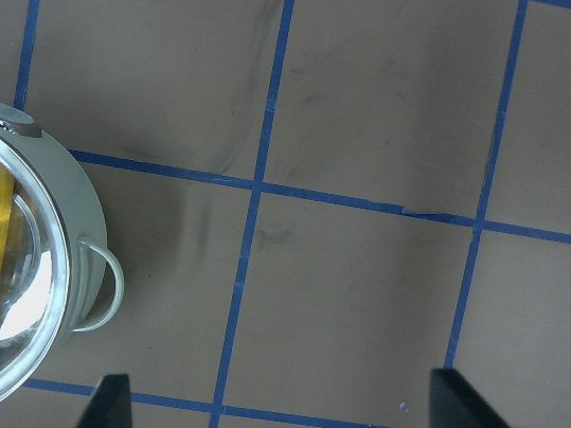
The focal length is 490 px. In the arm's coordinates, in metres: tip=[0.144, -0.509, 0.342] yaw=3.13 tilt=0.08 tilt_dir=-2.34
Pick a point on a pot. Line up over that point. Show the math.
Pot: pixel (57, 255)
Where the gripper would land: (235, 245)
Offset right in the image ≈ -0.138 m
Offset up in the image ≈ 0.012 m (measured parallel to the ground, though from here the point appears below the landing spot)
Image right, in the arm's axes = (cos(yaw), sin(yaw)) = (cos(3.13), sin(3.13)) = (-1.000, 0.012)
Image up, in the arm's axes = (-sin(yaw), cos(yaw)) = (-0.012, -1.000)
Move = offset right × image right + offset up × image up = -0.138 × (-1.000, 0.012) + 0.012 × (-0.012, -1.000) = (0.138, -0.014) m
New position = tip + move = (0.144, -0.509) + (0.138, -0.014) = (0.282, -0.523) m
Length of the move = √(0.138² + (-0.014)²) = 0.139 m
Lined up before the move (within 0.02 m)? 0.139 ≥ 0.02, so no
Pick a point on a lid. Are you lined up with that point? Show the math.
Lid: pixel (0, 298)
Where the gripper would land: (235, 245)
Offset right in the image ≈ -0.204 m
Offset up in the image ≈ -0.030 m
Image right, in the arm's axes = (cos(yaw), sin(yaw)) = (cos(3.13), sin(3.13)) = (-1.000, 0.012)
Image up, in the arm's axes = (-sin(yaw), cos(yaw)) = (-0.012, -1.000)
Move = offset right × image right + offset up × image up = -0.204 × (-1.000, 0.012) + (-0.030) × (-0.012, -1.000) = (0.204, 0.028) m
New position = tip + move = (0.144, -0.509) + (0.204, 0.028) = (0.348, -0.481) m
Length of the move = √(0.204² + 0.028²) = 0.206 m
Lined up (within 0.02 m)? 0.206 ≥ 0.02, so no
